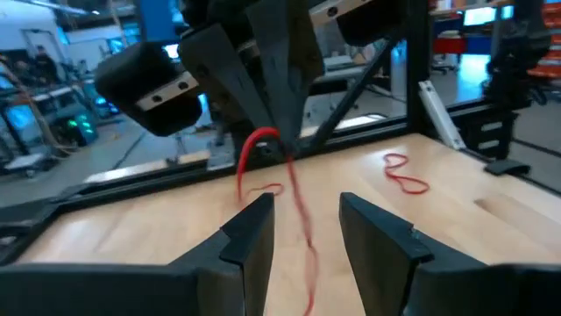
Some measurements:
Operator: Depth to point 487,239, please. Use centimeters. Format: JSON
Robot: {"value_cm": 30}
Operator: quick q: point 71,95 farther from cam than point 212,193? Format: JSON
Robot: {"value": true}
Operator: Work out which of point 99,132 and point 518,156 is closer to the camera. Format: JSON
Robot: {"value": "point 518,156"}
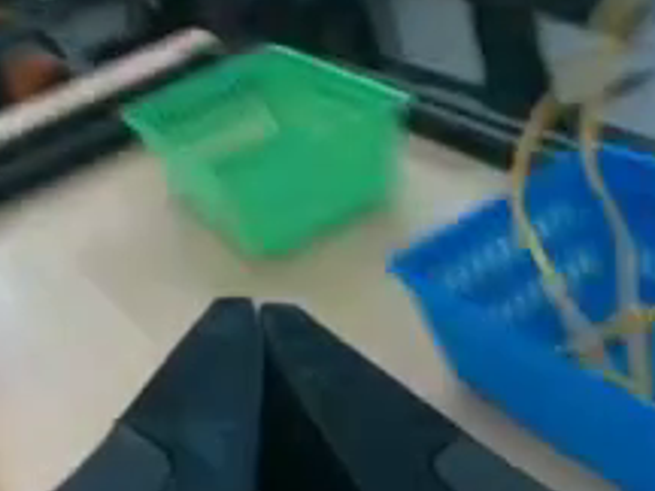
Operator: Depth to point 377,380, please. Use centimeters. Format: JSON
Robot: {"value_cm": 9}
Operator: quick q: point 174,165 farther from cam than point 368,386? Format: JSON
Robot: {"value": true}
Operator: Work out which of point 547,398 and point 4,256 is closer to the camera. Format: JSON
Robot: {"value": "point 547,398"}
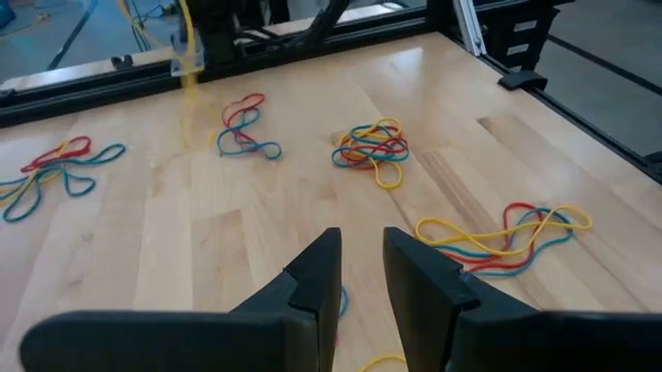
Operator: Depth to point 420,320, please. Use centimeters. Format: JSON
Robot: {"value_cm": 8}
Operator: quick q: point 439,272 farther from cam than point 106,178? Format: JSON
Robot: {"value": false}
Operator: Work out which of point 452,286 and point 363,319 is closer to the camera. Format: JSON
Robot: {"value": "point 452,286"}
